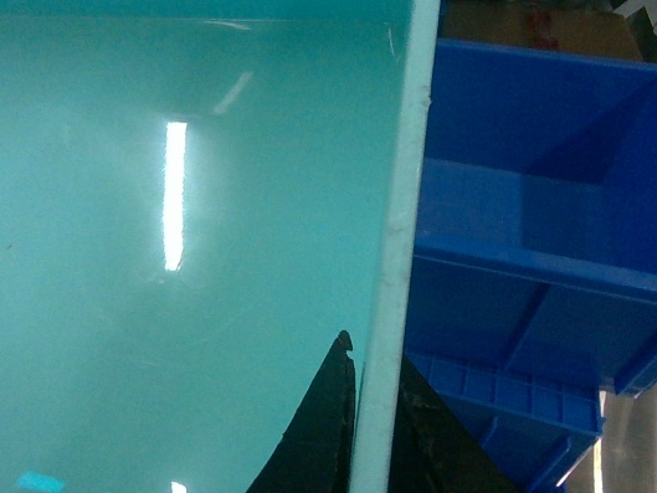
[INFO] distance the dark blue tub @ [539, 180] to the ribbed blue crate @ [514, 404]: 364 millimetres.
[INFO] the spot at [51, 219]–the spot at [201, 322] distance: 73 millimetres.
[INFO] camera-to-ribbed blue crate @ [514, 404] distance: 474 millimetres.
[INFO] the dark blue tub @ [539, 180] z distance from camera: 714 millimetres.
[INFO] est. distance the spot at [466, 265] to the spot at [314, 148]: 232 millimetres.
[INFO] the spot at [533, 359] distance from the spot at [335, 29]: 384 millimetres.
[INFO] the spot at [335, 29] distance from viewpoint: 176 millimetres.
[INFO] nearest to cam (the spot at [466, 265]|the spot at [51, 219]): The spot at [51, 219].
